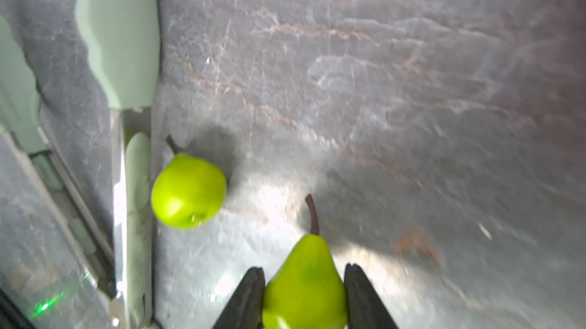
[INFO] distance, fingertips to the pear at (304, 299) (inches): 0.6
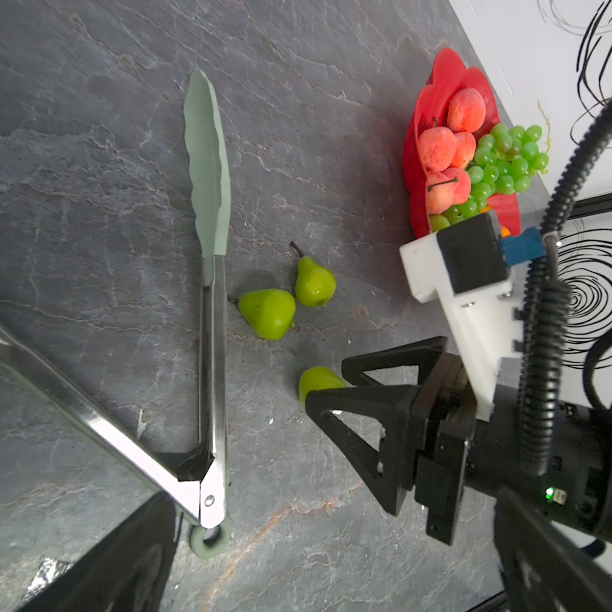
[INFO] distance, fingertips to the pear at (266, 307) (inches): 5.1
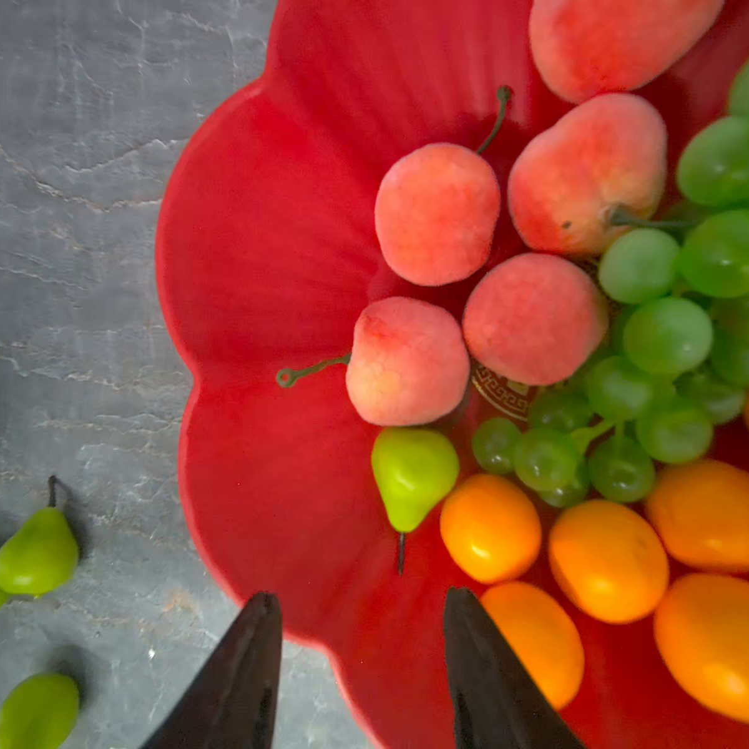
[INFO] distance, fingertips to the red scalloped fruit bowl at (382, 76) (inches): 5.8
